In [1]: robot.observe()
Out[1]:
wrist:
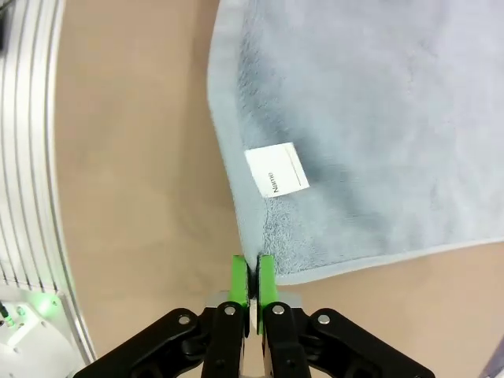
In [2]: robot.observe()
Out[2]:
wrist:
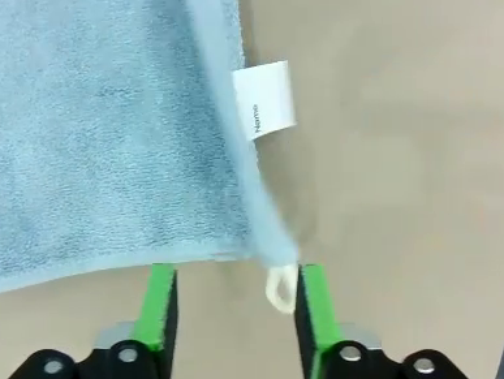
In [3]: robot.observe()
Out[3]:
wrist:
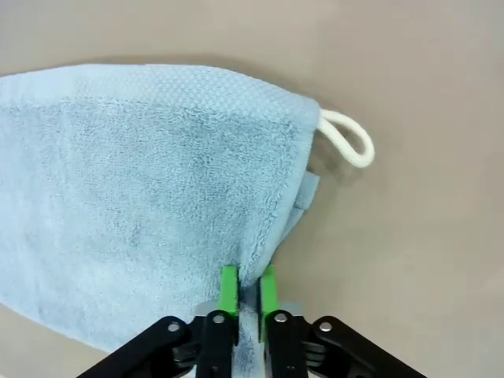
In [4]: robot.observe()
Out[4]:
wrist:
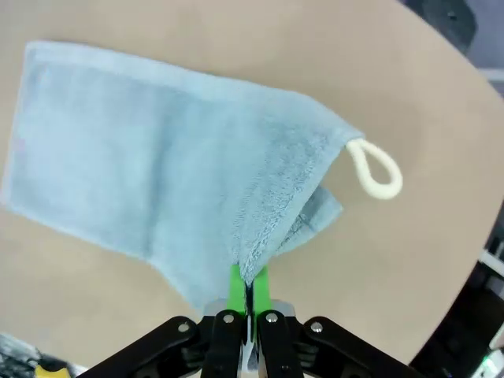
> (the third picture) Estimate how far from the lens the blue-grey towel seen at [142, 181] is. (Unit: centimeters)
13.6
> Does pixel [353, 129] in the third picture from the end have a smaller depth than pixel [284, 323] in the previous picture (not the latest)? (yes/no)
No.
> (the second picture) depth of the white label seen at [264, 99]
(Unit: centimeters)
21.4
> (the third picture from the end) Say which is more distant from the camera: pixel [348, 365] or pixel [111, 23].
pixel [111, 23]
